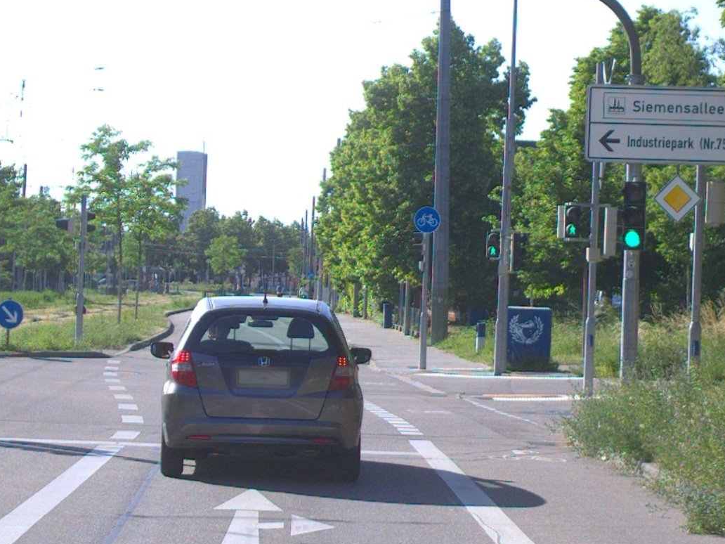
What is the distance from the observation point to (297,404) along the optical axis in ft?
61.7

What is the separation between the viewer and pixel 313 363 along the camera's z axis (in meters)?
19.0

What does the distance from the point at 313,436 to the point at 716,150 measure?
10876 mm

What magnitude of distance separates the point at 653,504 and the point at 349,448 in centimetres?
241

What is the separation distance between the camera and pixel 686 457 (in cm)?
1976

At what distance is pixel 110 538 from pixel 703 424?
21.7 ft

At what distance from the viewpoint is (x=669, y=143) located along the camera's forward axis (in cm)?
2847

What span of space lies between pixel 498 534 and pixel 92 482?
14.4 ft

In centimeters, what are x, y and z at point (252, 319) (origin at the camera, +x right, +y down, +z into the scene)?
(-88, 38, 1920)

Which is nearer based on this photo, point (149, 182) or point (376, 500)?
point (376, 500)

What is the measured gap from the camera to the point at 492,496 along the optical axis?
62.5 feet

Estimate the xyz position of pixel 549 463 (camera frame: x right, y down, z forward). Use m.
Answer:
(1.80, 1.83, 23.19)

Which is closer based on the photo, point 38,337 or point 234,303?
point 234,303

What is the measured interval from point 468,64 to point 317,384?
55541 millimetres

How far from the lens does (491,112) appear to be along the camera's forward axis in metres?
80.0

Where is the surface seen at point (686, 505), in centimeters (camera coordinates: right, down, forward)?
(251, 180, 1869)

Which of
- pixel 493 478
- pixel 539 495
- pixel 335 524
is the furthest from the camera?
pixel 493 478

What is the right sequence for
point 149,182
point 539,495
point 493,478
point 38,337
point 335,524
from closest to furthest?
point 335,524 < point 539,495 < point 493,478 < point 38,337 < point 149,182

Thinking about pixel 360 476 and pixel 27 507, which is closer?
pixel 27 507

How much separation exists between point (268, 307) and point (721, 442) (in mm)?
3882

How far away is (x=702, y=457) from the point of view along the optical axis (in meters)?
19.1

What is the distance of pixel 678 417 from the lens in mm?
22588

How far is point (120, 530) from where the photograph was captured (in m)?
15.5
